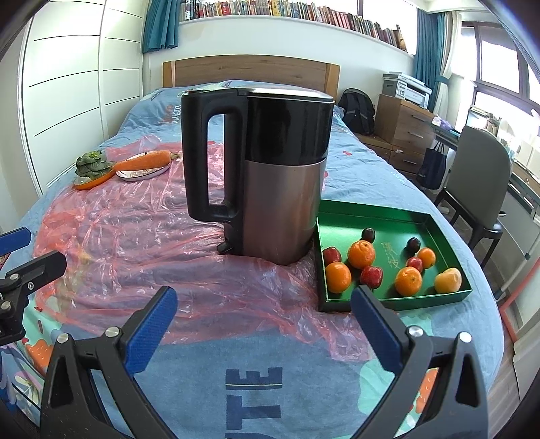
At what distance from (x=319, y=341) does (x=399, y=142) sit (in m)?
1.80

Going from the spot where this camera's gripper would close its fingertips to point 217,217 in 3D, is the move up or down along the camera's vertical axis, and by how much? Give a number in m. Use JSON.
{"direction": "up", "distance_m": 0.047}

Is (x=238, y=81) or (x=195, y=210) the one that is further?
(x=238, y=81)

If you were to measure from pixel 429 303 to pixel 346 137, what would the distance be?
0.98 m

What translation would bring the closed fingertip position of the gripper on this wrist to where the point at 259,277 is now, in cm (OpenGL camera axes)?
(-0.6, -2.9, -13.5)

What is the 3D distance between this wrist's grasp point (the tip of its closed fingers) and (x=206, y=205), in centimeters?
12.8

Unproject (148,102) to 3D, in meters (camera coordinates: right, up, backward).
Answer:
(-0.779, 0.836, -1.059)

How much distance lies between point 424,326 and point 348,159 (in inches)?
24.23

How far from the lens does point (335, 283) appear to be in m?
0.25

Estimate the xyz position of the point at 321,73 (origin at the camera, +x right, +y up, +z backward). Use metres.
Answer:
(0.488, 1.299, -1.356)

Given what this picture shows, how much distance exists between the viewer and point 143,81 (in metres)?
1.38

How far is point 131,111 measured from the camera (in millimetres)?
1032

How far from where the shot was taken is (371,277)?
0.26 metres

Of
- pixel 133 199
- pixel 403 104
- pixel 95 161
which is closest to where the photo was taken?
pixel 133 199

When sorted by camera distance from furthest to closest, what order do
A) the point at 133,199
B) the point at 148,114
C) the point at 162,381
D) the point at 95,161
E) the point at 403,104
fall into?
the point at 403,104 > the point at 148,114 > the point at 95,161 > the point at 133,199 > the point at 162,381

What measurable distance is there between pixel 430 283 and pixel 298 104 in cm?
34.4

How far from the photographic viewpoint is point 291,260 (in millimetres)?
307

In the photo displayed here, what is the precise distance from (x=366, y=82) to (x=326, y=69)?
41.4 centimetres

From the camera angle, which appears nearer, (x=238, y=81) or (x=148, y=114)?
(x=148, y=114)

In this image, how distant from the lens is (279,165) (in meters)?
0.21

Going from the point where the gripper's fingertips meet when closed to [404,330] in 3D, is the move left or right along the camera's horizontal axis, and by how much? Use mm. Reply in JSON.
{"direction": "right", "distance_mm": 56}

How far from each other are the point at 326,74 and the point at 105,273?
6.318 ft

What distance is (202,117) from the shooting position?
16.2 centimetres

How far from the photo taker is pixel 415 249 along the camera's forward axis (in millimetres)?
309

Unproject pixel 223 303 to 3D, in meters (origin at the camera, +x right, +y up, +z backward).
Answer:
(-0.049, -0.093, -0.236)

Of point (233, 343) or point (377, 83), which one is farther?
point (377, 83)

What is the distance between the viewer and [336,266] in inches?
10.12
